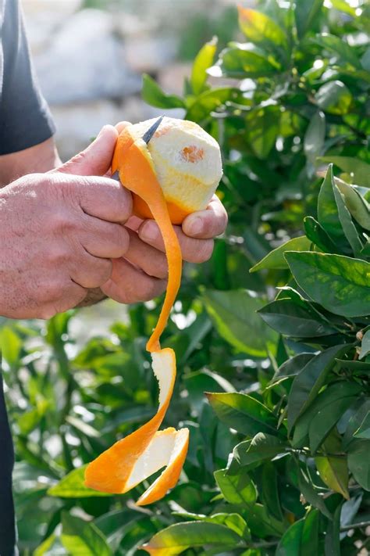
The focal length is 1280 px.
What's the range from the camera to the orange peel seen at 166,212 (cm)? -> 94.4 cm.
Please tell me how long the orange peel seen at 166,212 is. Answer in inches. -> 11.1 in.
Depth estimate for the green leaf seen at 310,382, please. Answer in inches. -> 35.9 in.
